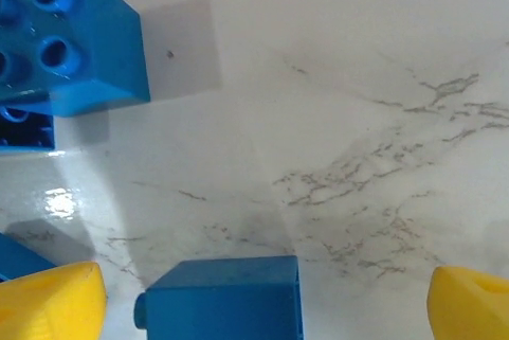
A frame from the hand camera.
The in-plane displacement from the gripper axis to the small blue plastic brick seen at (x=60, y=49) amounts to 5.2 cm to the left and 4.6 cm up.
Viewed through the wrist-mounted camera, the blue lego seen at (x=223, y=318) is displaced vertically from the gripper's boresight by 1.4 cm down.
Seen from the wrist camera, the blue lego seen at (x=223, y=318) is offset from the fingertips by 1.1 cm to the left.
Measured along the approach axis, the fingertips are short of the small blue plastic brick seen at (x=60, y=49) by 3.3 cm.
